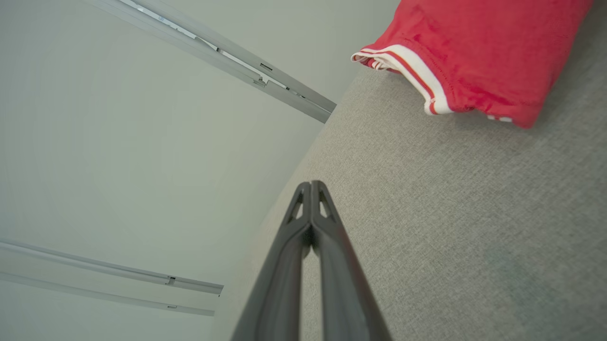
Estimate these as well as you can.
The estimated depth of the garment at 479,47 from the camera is 0.145 meters.
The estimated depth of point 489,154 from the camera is 0.156 meters.
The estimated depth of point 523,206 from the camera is 0.131 meters.
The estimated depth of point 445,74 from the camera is 0.164 meters.
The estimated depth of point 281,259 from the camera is 0.067 meters.
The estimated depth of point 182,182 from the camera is 0.820 meters.
